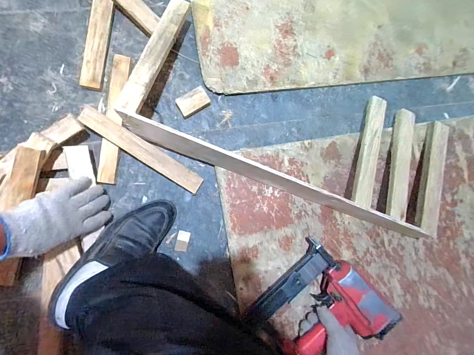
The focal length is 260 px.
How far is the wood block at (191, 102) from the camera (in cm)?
57.5
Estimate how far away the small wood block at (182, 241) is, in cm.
56.2
